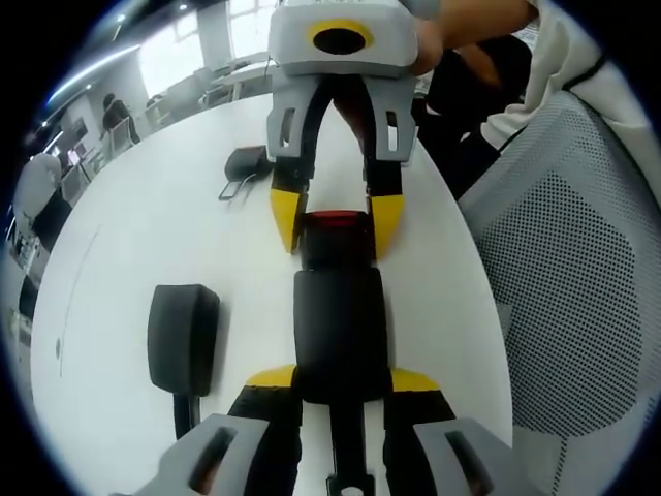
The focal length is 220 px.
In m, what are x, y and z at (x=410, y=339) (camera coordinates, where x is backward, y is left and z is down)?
(-0.133, -0.047, 0.050)

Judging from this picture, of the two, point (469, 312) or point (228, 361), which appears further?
point (469, 312)

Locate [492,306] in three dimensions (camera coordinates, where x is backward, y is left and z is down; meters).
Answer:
(-0.144, -0.123, 0.035)

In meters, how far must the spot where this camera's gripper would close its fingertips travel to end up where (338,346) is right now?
0.025

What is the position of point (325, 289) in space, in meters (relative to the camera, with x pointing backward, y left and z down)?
(-0.117, 0.007, 0.014)

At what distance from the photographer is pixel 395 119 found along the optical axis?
115 millimetres

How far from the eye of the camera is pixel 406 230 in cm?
18.0

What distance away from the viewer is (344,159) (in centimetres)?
23.4

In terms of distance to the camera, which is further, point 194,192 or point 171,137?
point 171,137

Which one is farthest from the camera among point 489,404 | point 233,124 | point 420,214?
point 233,124

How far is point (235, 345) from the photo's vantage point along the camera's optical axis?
127mm

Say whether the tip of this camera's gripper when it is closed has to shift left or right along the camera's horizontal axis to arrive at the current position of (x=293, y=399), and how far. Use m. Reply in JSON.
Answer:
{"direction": "left", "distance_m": 0.023}

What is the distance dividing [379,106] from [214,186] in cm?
19.9

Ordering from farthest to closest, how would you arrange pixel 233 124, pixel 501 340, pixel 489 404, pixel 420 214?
pixel 233 124
pixel 420 214
pixel 501 340
pixel 489 404

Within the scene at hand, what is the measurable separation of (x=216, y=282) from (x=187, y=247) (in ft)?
0.187

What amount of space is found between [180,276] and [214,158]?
0.627 ft

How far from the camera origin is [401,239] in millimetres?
175

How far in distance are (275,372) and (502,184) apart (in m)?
0.237

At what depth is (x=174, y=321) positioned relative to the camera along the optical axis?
0.349ft

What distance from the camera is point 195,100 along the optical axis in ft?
5.542

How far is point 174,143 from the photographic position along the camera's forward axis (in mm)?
315

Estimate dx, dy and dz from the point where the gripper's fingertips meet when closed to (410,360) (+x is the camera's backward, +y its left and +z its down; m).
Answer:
(-0.010, -0.042, 0.004)

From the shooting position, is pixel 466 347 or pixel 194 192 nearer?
pixel 466 347

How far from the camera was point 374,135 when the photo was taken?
0.404ft

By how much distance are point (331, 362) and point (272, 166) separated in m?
0.211

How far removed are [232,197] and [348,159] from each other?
5.36 inches

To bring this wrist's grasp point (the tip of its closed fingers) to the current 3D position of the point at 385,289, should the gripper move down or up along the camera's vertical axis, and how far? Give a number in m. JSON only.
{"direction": "up", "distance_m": 0.040}
